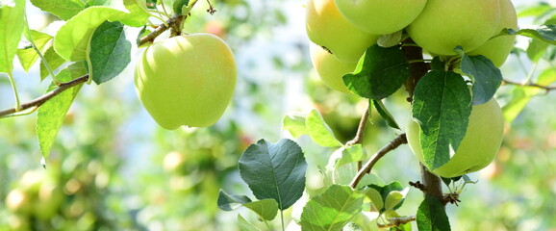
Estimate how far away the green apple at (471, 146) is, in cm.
139.4
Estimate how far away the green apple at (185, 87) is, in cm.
144.3
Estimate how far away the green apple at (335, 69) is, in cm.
143.2
